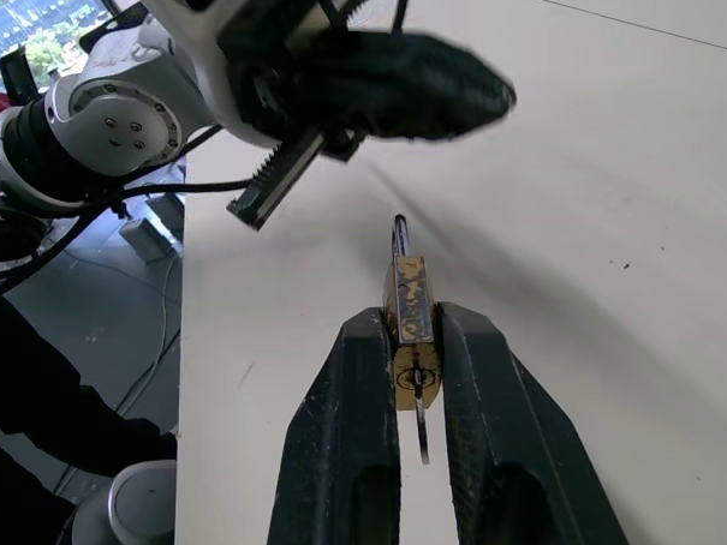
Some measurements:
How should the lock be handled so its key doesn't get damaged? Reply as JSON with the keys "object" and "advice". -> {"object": "padlock", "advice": "Grip the lock firmly by its body and turn the key gently without bending it."}
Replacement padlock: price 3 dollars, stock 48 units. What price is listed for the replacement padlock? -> The replacement padlock is listed at 3 dollars.
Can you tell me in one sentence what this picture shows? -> A dark two-fingered gripper holds a worn brass padlock with a key in it above a white tabletop, while another robot arm reaches in from the upper left.
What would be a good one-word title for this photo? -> Padlock
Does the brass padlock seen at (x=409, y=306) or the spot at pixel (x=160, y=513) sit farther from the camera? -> the spot at pixel (x=160, y=513)
